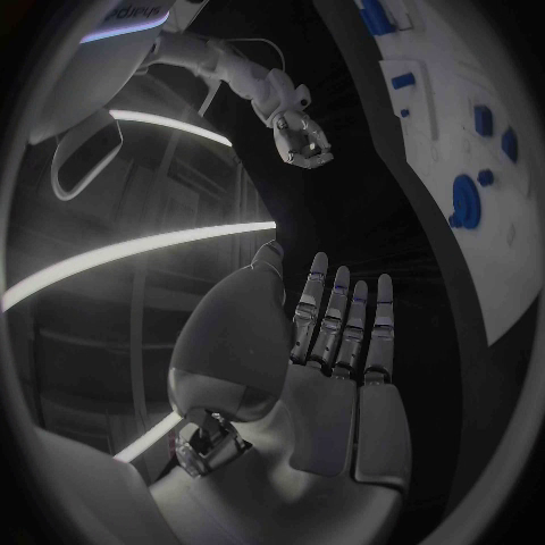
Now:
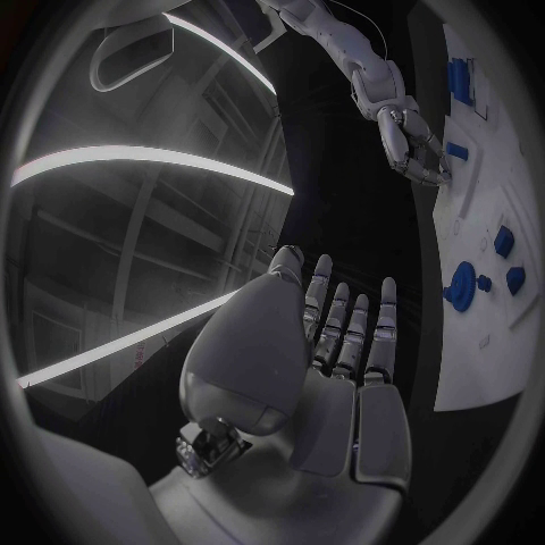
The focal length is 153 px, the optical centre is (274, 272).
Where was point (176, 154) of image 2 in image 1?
[158, 238]
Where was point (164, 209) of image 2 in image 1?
[161, 294]
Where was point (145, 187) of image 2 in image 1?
[138, 280]
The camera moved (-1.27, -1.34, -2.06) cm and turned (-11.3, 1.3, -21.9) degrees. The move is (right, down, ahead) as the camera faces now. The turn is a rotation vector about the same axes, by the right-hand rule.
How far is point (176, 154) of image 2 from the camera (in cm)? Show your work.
In image 1: (158, 238)
Lens distortion: too large to triangulate
Estimated depth ≈ 110.7 cm
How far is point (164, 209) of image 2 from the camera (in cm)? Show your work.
In image 1: (161, 294)
Lens distortion: too large to triangulate
Estimated depth ≈ 172.4 cm
